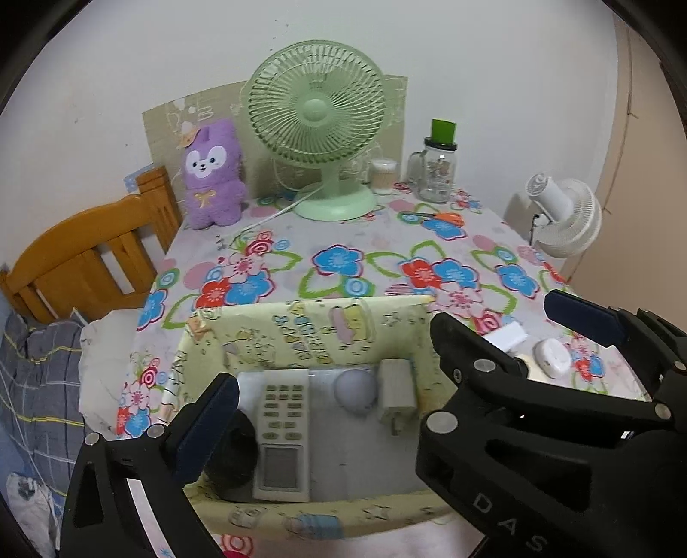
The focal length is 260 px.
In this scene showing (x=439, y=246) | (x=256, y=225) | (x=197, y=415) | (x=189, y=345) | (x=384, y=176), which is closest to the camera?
(x=197, y=415)

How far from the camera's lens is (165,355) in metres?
0.266

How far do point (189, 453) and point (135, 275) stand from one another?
0.728 m

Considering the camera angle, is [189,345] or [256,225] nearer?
[189,345]

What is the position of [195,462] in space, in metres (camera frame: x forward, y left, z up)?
(0.065, 0.050, -0.054)

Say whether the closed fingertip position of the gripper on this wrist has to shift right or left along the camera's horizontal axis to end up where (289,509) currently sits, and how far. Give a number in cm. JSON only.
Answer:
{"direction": "left", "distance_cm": 3.0}

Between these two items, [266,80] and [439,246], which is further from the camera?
[439,246]

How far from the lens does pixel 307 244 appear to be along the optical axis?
416 mm

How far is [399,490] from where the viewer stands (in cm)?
17.1

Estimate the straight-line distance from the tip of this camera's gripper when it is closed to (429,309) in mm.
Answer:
91

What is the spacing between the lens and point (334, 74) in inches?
10.17

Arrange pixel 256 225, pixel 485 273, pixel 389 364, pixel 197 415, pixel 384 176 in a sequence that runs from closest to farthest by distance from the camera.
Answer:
pixel 197 415
pixel 389 364
pixel 485 273
pixel 256 225
pixel 384 176

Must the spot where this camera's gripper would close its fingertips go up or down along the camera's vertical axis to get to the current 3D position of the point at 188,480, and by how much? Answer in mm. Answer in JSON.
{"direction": "down", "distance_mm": 23}

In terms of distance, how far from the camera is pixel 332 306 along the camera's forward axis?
19.4 centimetres

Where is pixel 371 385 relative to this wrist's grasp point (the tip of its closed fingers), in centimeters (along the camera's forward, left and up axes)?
(9.6, -2.3, -4.1)

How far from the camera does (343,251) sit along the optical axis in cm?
40.0

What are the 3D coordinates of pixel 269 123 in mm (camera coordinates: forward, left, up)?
(313, 113, 259)

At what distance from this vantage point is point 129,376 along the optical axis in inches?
9.38

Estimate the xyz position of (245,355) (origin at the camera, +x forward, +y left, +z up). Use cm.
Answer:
(22.1, 9.0, -4.9)

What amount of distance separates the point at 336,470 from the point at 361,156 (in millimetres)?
608

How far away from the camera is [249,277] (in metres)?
0.361

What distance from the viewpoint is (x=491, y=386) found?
6.1 cm

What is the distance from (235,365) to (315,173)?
1.583 ft

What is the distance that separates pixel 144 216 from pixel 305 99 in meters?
0.453

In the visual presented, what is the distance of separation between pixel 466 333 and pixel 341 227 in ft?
1.286

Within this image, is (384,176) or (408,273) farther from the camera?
(384,176)

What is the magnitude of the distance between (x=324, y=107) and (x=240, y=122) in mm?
259
